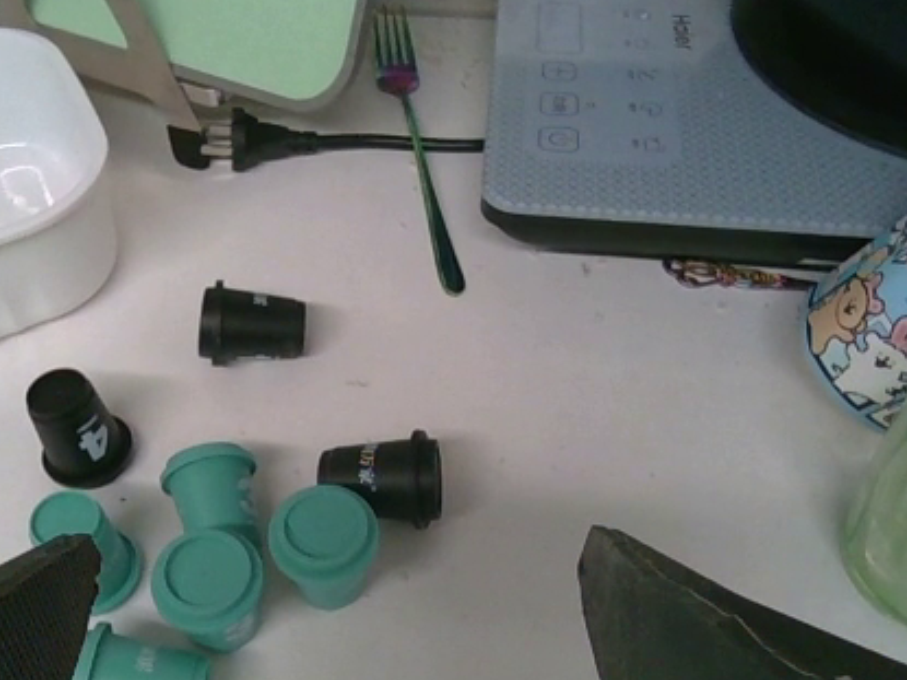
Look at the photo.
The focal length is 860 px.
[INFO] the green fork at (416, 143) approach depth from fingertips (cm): 33.0
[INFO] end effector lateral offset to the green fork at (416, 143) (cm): right: 4.6
